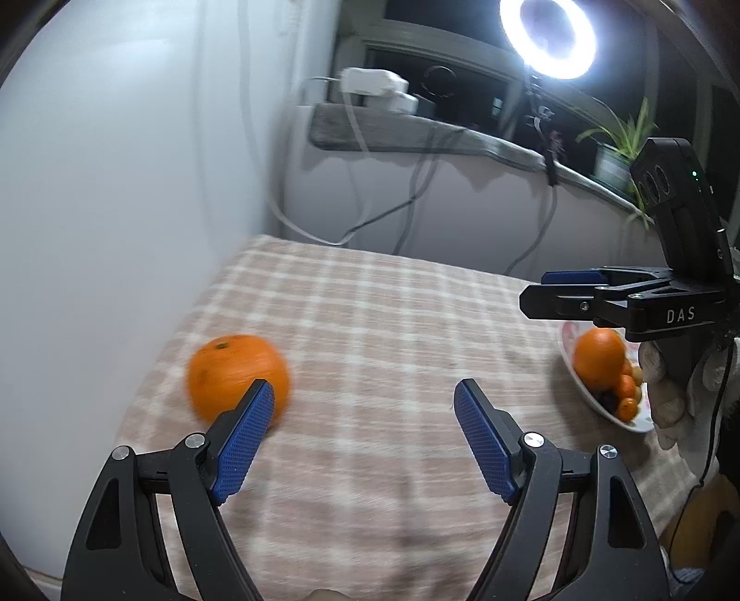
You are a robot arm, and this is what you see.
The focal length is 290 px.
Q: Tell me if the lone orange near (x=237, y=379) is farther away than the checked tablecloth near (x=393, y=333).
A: no
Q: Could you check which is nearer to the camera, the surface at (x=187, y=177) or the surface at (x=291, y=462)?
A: surface at (x=291, y=462)
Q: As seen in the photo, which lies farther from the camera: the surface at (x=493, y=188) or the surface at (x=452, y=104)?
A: surface at (x=452, y=104)
